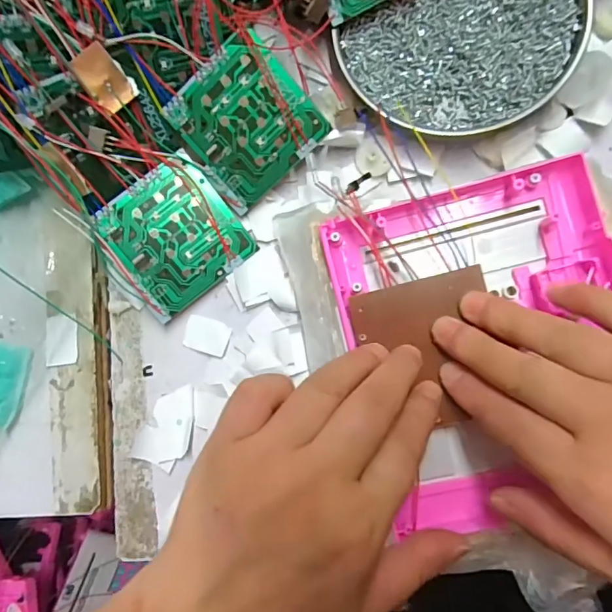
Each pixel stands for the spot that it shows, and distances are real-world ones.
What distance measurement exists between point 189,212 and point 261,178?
47 millimetres

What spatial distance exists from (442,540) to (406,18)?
281 millimetres

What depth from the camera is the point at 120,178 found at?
0.268 meters

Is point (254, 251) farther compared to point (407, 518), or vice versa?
point (254, 251)

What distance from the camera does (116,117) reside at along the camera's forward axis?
0.259m

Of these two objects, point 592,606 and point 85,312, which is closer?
point 592,606

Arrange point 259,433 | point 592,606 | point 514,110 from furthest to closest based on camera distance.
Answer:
point 514,110, point 592,606, point 259,433

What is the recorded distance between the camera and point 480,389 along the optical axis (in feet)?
0.684

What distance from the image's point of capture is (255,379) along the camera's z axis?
0.197 meters

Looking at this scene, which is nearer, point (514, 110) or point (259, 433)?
point (259, 433)

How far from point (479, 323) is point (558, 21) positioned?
0.589 feet

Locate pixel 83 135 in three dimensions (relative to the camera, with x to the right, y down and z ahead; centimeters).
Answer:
(-12.2, -9.4, 25.9)

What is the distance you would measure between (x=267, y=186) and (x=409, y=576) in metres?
0.212

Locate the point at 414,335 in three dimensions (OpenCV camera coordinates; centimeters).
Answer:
(5.4, 1.5, 23.6)

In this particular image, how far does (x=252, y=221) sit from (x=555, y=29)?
0.200 m

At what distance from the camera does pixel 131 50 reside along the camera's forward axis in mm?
252

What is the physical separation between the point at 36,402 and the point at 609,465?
0.295m

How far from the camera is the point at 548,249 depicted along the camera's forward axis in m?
0.238

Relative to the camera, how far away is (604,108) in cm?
26.2

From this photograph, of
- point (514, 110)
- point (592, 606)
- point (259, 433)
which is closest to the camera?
point (259, 433)

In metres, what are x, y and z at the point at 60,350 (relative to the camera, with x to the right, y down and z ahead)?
(-0.149, 0.027, 0.285)

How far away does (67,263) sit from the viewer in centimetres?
29.1

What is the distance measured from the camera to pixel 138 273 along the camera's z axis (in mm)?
277
